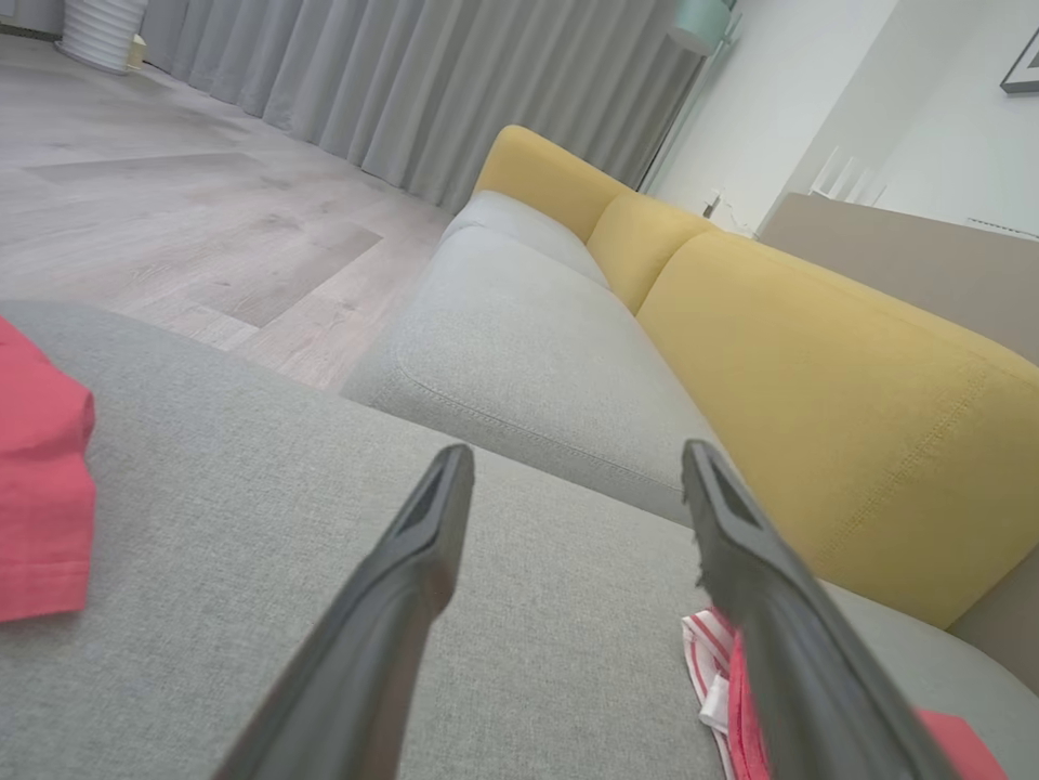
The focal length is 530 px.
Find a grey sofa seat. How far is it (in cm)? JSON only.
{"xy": [513, 361], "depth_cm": 67.5}
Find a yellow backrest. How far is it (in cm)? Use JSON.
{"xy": [907, 442], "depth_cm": 64.0}
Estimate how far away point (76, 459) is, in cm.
20.2
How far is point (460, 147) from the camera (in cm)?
337.6
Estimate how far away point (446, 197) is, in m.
3.499
